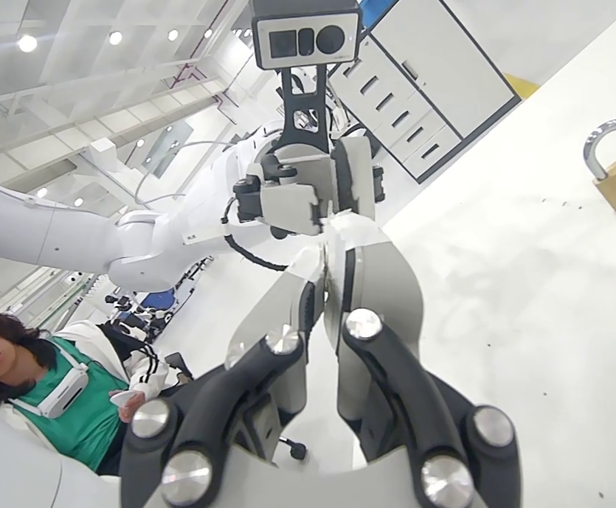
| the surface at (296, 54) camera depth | 23 cm |
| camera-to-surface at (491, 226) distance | 36 cm |
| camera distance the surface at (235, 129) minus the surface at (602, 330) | 539 cm |
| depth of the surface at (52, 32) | 327 cm |
